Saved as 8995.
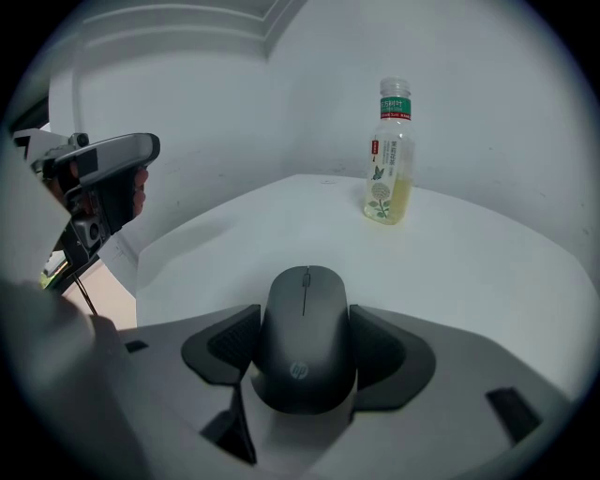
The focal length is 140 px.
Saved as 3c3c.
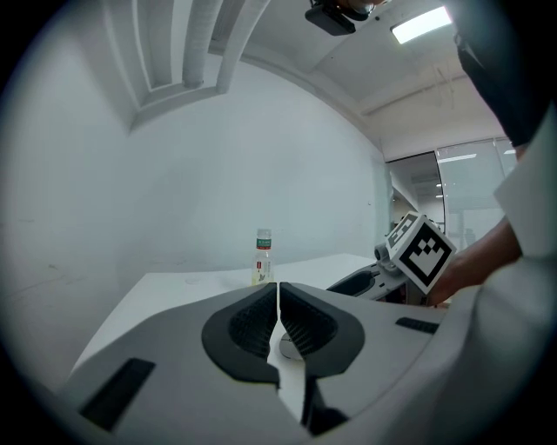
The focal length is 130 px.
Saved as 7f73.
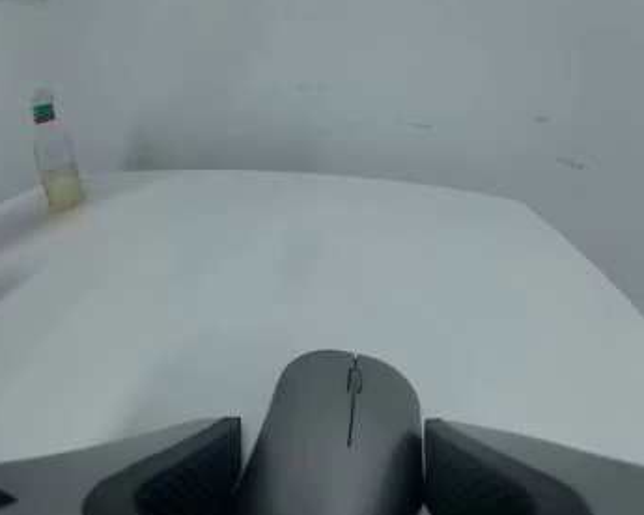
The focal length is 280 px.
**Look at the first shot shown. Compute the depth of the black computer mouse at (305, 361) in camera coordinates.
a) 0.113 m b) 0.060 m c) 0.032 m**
b

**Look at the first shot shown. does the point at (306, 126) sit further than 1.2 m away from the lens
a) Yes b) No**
b

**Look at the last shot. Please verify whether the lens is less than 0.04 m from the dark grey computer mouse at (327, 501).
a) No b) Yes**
a

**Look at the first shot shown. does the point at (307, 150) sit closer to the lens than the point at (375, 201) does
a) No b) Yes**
a

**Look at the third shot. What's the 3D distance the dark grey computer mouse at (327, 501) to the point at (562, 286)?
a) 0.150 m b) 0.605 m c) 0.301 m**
c

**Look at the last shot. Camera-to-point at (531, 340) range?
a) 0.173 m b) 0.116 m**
a

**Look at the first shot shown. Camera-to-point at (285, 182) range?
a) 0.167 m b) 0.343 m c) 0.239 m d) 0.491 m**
d

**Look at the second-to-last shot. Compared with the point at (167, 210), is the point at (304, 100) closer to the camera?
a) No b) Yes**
a

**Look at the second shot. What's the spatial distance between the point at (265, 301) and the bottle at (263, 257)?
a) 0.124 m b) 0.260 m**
b

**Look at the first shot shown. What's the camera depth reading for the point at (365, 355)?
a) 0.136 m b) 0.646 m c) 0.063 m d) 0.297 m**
c

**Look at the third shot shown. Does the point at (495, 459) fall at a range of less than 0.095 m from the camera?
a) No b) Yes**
b

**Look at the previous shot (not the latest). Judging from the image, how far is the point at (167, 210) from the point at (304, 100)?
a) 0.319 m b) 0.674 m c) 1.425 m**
c

